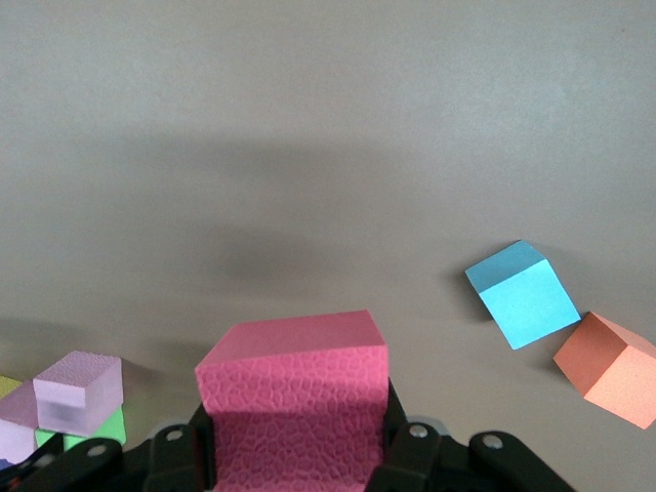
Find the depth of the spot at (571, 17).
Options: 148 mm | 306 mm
306 mm
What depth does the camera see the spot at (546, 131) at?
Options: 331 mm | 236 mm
331 mm
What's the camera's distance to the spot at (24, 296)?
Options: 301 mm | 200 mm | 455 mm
455 mm
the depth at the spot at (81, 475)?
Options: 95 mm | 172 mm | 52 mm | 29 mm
95 mm
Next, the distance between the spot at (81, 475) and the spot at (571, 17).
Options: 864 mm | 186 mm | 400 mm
400 mm
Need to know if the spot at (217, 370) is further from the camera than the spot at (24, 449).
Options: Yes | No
No
